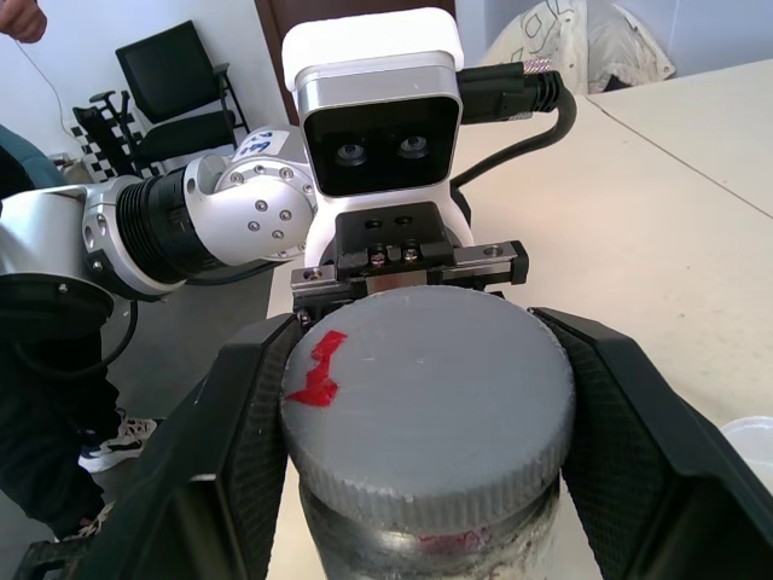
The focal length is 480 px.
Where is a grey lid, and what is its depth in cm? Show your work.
Location: (441, 435)
Edges: (283, 410), (573, 410)
Size in the image = 573 − 283 = 290 px
True size ≈ 4.5 cm
Depth = focal length × true size ÷ size in the image = 480 × 4.5 ÷ 290 = 7.4 cm
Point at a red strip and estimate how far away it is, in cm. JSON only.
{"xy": [320, 389], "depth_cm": 7.8}
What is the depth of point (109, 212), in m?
0.246
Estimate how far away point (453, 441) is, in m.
0.068
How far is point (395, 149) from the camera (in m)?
0.138
